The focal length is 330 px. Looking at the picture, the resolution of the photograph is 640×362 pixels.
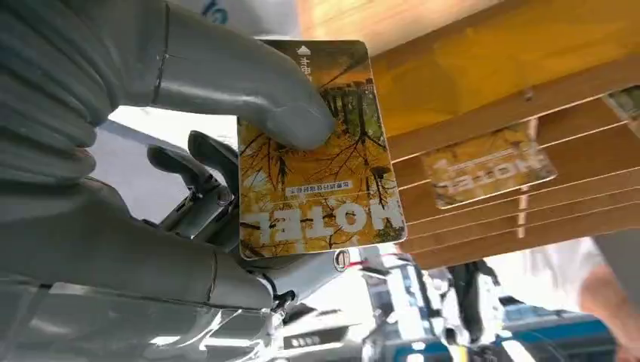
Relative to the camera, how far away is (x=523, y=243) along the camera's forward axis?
0.246 meters

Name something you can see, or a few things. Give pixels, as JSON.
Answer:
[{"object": "brown wooden compartment box", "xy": [526, 87]}]

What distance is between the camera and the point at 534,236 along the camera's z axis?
24.4 centimetres

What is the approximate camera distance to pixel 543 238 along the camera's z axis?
9.52 inches

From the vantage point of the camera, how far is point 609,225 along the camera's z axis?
9.02 inches
